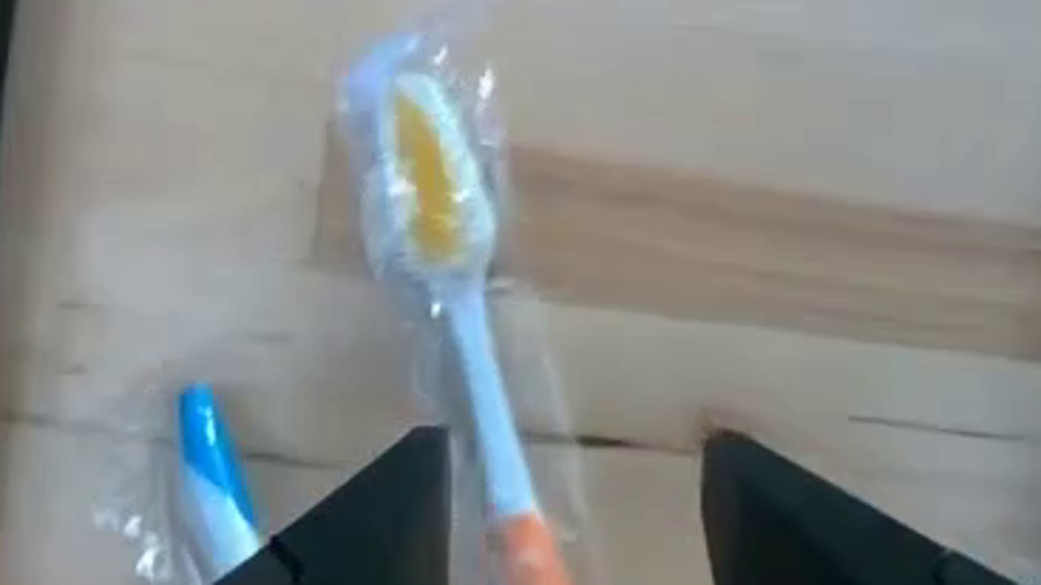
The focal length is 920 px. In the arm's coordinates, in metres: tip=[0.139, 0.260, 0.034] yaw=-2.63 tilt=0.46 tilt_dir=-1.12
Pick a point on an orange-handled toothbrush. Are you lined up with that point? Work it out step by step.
Orange-handled toothbrush: at (480, 413)
Where the gripper would land: (553, 472)
Offset right in the image ~ -0.010 m
Offset up in the image ~ 0.008 m
Image right, in the arm's axes = (cos(yaw), sin(yaw)) = (cos(-2.63), sin(-2.63)) = (-0.872, -0.490)
Image up, in the arm's axes = (-sin(yaw), cos(yaw)) = (0.490, -0.872)
Move = offset right * image right + offset up * image up = -0.010 * (-0.872, -0.490) + 0.008 * (0.490, -0.872) = (0.013, -0.002) m
Goal = tip + move = (0.139, 0.260) + (0.013, -0.002) = (0.152, 0.258) m
Distance to move = sqrt(0.013**2 + (-0.002)**2) = 0.013 m
Lined up (within 0.02 m)? 0.013 < 0.02, so yes
